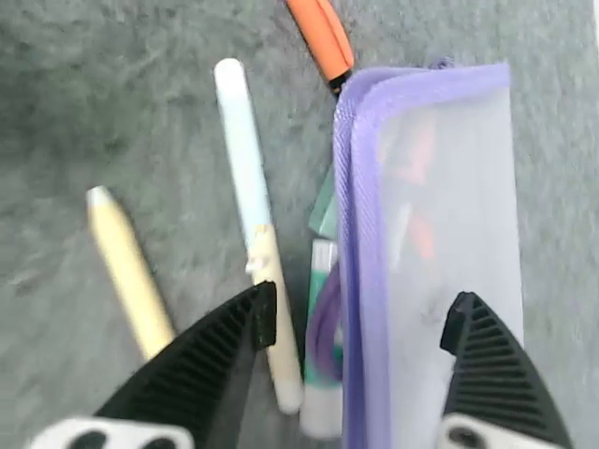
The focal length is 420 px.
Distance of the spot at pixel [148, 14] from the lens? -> 15.2cm from the camera.
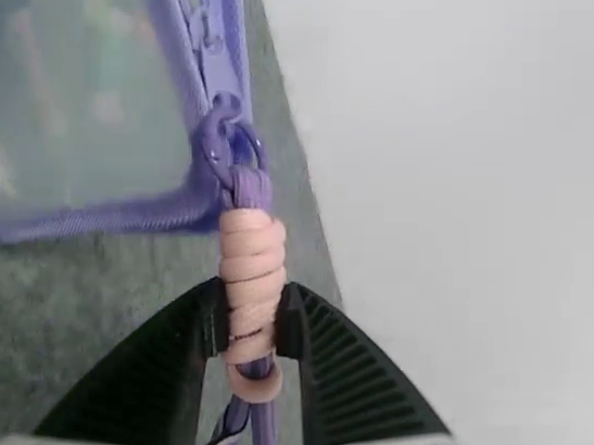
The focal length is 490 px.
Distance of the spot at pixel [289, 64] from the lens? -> 54.3cm from the camera.
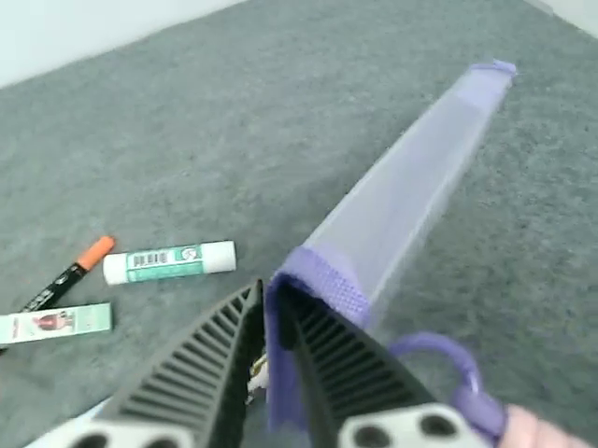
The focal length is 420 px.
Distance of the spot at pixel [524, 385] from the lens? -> 25.4cm from the camera.
